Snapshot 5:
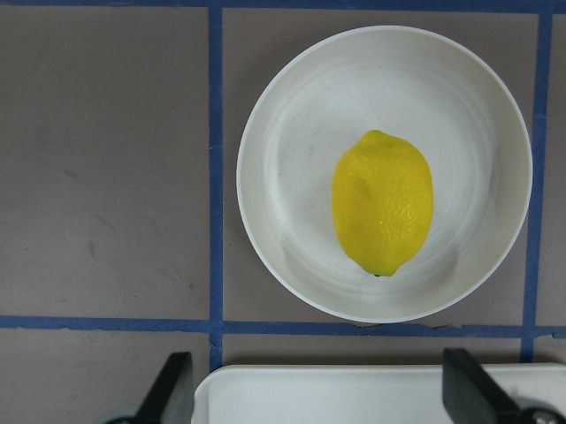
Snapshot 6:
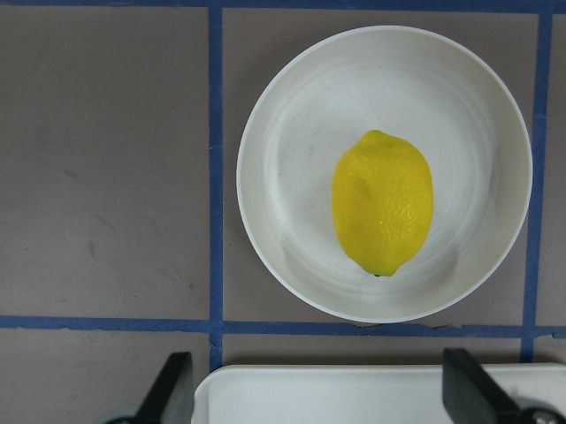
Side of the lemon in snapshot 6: right.
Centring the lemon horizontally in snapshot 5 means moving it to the left.
